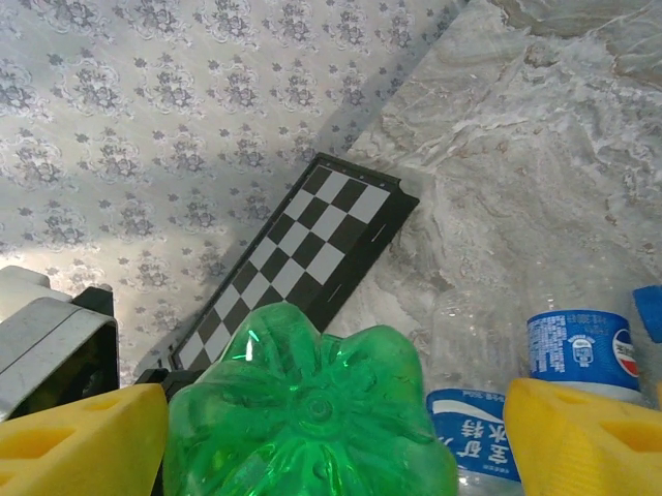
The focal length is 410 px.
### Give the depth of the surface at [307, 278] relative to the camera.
44.3 cm

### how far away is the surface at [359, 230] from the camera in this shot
42.5 cm

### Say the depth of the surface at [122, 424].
7.5 cm

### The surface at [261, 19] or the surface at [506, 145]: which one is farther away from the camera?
the surface at [261, 19]

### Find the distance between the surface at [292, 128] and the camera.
60.1 cm

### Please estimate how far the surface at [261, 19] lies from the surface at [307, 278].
34.7 cm

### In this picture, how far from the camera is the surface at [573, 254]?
30.9 cm

